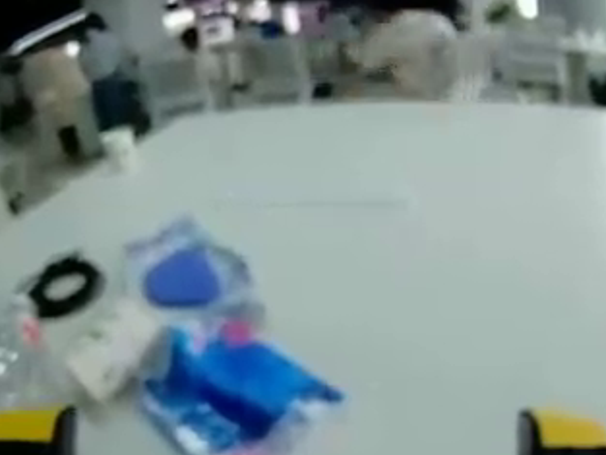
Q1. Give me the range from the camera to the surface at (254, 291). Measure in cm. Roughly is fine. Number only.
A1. 40

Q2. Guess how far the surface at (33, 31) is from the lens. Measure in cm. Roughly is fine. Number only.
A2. 426

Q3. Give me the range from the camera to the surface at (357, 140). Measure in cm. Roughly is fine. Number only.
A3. 78

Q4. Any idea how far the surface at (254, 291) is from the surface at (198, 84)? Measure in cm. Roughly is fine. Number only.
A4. 273

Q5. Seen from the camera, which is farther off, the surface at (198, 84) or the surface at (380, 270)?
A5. surface at (198, 84)

